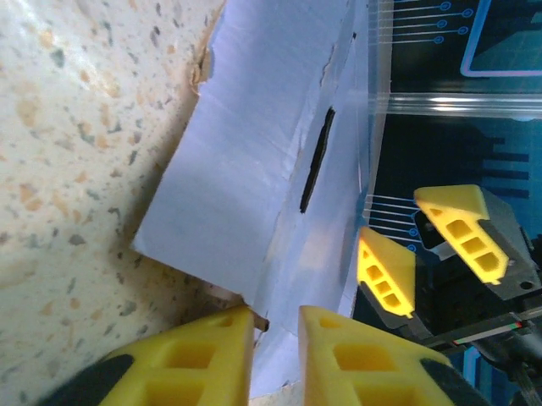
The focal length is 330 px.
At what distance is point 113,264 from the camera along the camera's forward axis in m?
0.063

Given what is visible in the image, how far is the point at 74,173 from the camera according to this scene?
0.053 m

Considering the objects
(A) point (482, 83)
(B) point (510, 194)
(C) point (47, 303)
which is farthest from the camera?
(A) point (482, 83)

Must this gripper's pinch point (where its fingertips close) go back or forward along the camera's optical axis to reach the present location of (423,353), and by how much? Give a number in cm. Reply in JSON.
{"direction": "back", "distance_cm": 2.9}

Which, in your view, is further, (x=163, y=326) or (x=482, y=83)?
(x=482, y=83)

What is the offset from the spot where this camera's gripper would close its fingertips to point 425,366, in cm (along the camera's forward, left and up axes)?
(-3.3, -2.7, 0.4)

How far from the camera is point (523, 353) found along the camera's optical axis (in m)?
0.208

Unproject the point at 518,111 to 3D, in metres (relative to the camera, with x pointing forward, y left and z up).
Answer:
(0.733, -0.557, 0.206)

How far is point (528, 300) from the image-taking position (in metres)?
0.190

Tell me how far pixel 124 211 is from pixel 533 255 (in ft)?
0.780

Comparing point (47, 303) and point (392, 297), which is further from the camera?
point (392, 297)

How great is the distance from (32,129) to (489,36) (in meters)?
0.799

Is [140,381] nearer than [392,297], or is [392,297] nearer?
[140,381]

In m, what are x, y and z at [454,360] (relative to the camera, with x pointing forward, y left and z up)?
(0.597, -0.336, -0.290)

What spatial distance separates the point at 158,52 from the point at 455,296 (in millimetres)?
242

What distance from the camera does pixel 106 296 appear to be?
0.062 meters

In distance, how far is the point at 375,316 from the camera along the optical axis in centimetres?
66.1

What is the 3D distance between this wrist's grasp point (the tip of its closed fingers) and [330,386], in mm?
40

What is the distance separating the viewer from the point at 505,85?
717 millimetres

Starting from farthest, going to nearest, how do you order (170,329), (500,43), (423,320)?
(500,43) > (423,320) > (170,329)

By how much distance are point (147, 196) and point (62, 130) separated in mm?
22

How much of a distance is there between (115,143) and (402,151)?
82.0 cm

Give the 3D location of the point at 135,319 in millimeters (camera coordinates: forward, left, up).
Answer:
(71, 29, -25)

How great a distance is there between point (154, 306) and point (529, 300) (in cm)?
21.3

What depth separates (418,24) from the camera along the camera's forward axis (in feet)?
2.091

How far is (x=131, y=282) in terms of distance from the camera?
68 mm

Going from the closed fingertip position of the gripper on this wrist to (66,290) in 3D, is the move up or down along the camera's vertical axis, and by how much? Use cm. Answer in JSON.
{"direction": "up", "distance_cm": 2.0}
